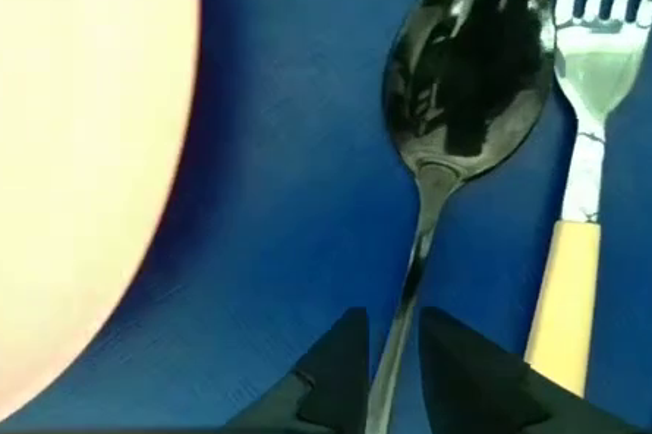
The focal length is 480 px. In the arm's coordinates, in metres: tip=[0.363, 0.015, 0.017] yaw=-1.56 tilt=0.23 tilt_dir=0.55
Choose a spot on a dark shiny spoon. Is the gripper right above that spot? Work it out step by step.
Dark shiny spoon: pixel (450, 125)
Going straight down, the gripper lands at: (404, 291)
Offset right in the image ≈ 0.011 m
Offset up in the image ≈ 0.047 m
Image right, in the arm's axes = (cos(yaw), sin(yaw)) = (cos(-1.56), sin(-1.56)) = (0.011, -1.000)
Image up, in the arm's axes = (-sin(yaw), cos(yaw)) = (1.000, 0.011)
Move = offset right × image right + offset up × image up = 0.011 × (0.011, -1.000) + 0.047 × (1.000, 0.011) = (0.047, -0.010) m
Goal = tip + move = (0.363, 0.015) + (0.047, -0.010) = (0.410, 0.005) m
Length of the move = √(0.047² + (-0.010)²) = 0.048 m
Lined up (within 0.02 m)? 0.048 ≥ 0.02, so no
